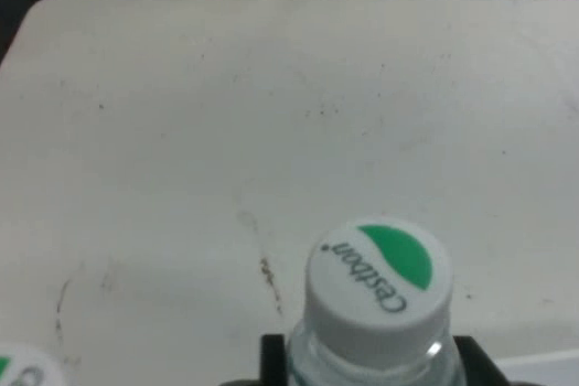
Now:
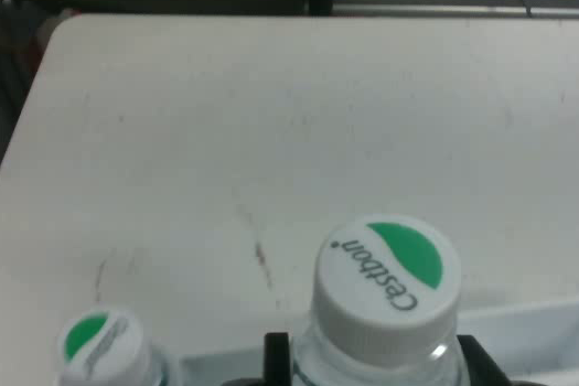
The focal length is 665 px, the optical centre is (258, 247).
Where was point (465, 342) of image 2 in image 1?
on the gripper
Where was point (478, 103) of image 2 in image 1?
[530, 89]
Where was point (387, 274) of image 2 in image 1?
moved
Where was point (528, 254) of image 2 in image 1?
out of view
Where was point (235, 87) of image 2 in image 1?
[238, 72]
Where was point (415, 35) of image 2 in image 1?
[450, 14]
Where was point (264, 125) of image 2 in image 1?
[272, 115]
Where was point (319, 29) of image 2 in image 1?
[336, 8]
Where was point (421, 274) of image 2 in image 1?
moved
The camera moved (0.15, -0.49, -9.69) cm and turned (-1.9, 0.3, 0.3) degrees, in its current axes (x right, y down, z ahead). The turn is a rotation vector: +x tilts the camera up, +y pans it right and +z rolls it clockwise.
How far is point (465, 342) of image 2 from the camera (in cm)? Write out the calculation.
Same point in image 1: it moves with the camera, so can't triangulate
Depth by eye ≈ 17.0 cm
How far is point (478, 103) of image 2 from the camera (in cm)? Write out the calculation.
Same point in image 1: (530, 89)
Lens distortion: small
Corrected for the turn = (530, 89) rotated by (1.9, -0.3, -0.3) degrees = (527, 64)
Shift in x = 527 - 478 = 49 px
Pixels from centre = 527 - 258 = 269 px
Depth = (focal length · move right - pixels from centre · move ahead) / shift = (665 · 0.15 - 269 · (-9.69)) / 49 = (99.75 - (-2606.61)) / 49 = 2706.36 / 49 = 55.2 cm
